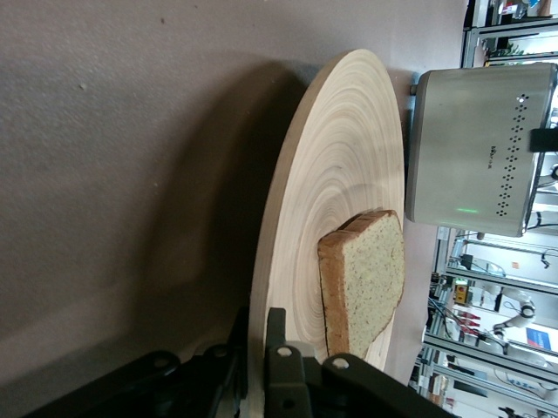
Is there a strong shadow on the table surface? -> Yes, the round wooden board casts a dark shadow on the table.
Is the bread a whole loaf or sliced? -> The bread is a single cut slice.
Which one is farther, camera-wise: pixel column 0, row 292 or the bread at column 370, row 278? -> bread at column 370, row 278
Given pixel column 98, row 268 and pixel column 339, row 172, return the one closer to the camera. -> pixel column 98, row 268
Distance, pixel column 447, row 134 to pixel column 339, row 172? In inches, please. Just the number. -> 12.8
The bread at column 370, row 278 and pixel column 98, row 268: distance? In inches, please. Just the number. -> 8.4
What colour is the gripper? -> Black
